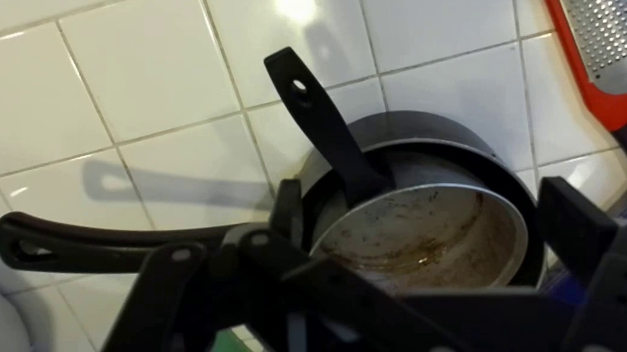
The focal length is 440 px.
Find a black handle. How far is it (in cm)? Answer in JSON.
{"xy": [326, 131], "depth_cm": 23.6}
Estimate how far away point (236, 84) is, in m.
0.347
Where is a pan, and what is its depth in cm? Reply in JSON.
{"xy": [421, 241], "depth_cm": 38.4}
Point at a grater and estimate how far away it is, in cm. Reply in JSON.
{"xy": [609, 29], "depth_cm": 32.9}
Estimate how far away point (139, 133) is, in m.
0.360
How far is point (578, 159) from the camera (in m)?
0.377
